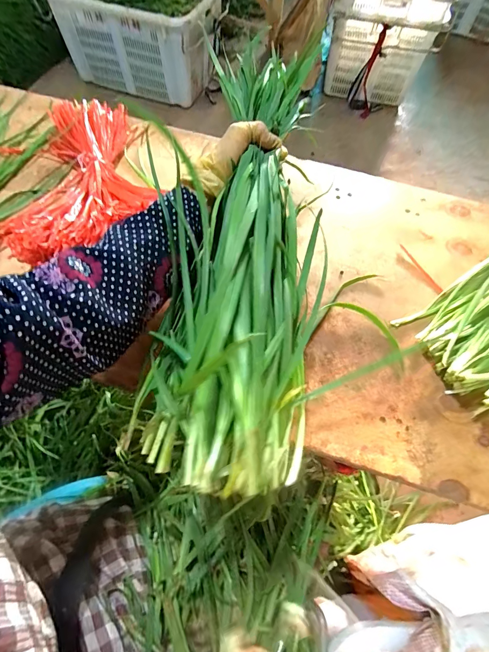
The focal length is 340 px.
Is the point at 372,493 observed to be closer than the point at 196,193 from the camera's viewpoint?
No

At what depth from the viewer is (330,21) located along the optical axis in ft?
5.203

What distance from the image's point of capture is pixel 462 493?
0.363 m

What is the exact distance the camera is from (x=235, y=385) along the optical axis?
0.306 m

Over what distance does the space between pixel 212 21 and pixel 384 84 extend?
86.2cm

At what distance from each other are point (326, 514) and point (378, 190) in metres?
0.507

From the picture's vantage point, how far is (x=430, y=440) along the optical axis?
0.386m

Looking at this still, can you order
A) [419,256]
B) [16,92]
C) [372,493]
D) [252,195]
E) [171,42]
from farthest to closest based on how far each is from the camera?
[171,42], [372,493], [16,92], [419,256], [252,195]

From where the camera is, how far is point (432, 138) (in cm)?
166.4

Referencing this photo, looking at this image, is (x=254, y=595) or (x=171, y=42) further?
(x=171, y=42)

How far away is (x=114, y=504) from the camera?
0.460 m

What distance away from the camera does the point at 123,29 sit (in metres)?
1.391

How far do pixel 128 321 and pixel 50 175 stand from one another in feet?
1.250

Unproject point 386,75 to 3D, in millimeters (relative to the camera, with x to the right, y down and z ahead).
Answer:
(674, -1189, 1632)

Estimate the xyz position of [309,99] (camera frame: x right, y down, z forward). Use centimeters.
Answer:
(34.0, -118.3, 179.3)

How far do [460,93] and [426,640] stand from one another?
93.44 inches

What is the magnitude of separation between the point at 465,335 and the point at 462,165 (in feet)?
5.088

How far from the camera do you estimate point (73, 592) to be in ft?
1.129

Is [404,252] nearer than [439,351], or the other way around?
[439,351]

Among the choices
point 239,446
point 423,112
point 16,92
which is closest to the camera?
point 239,446

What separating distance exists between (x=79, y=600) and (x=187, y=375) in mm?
254

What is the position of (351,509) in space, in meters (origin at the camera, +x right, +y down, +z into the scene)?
(0.244, 0.420, 0.788)

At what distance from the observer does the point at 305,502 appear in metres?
0.478
